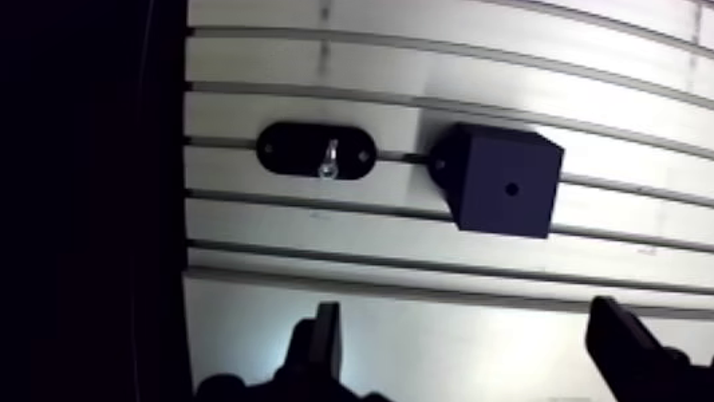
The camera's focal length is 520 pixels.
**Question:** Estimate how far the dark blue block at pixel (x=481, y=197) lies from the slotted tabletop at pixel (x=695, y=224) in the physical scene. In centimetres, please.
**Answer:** 26.7

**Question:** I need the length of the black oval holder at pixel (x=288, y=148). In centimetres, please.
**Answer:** 10.5

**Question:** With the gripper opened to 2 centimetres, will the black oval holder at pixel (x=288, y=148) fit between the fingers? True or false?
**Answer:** false

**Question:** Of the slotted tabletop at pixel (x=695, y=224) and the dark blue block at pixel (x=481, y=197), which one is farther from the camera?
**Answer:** slotted tabletop

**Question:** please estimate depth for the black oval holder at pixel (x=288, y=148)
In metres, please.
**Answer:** 0.428

